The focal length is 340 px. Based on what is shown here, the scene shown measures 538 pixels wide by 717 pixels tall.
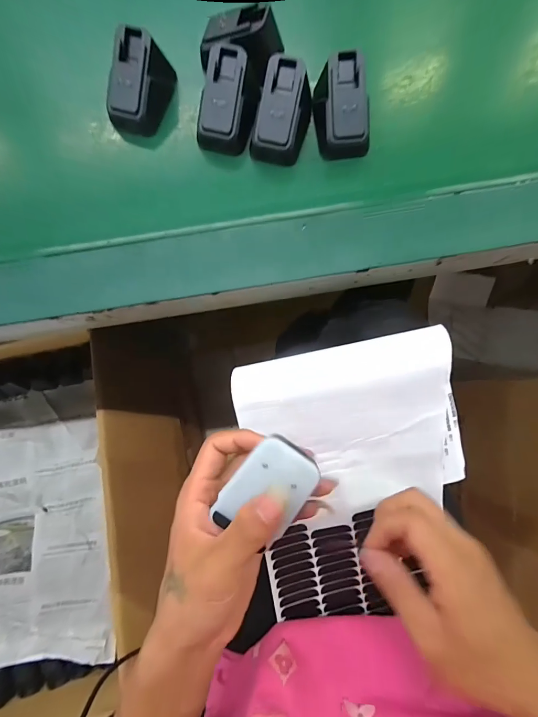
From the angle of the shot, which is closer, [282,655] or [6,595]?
[282,655]

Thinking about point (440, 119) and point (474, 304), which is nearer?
point (474, 304)

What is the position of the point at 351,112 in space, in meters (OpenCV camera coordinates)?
(0.065, -0.195, 0.266)

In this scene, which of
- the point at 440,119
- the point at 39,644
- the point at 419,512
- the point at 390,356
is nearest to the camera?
the point at 419,512

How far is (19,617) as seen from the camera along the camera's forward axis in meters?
0.560

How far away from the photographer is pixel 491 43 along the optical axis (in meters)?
0.909

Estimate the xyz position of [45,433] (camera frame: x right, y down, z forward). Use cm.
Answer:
(-40.3, 13.5, 60.6)

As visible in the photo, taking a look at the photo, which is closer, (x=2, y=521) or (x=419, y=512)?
(x=419, y=512)

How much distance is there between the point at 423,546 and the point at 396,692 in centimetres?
15.5

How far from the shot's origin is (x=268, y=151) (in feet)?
0.924

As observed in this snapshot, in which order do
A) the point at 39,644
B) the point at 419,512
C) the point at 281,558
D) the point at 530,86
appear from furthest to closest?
1. the point at 530,86
2. the point at 39,644
3. the point at 281,558
4. the point at 419,512

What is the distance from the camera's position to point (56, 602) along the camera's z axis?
0.568 m

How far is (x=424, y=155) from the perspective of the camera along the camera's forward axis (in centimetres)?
117.8

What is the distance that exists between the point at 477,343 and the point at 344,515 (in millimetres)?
896

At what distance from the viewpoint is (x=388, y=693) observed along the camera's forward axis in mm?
269

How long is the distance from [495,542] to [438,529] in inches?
19.47

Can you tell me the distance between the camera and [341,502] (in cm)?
30.0

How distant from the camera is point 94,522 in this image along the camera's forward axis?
600 mm

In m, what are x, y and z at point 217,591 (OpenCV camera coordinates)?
(-0.029, 0.131, 0.189)

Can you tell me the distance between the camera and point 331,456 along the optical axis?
28.8 centimetres

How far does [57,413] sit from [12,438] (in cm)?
8.0

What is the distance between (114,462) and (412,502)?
19.13 inches

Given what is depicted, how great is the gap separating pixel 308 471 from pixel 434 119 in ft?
4.449
